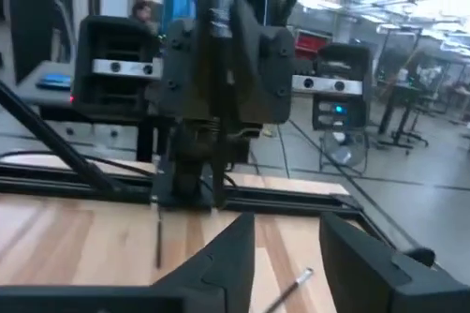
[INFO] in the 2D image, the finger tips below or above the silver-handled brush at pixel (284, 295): above
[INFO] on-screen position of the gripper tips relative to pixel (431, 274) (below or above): above
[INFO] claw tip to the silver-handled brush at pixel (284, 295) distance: 13.3 in
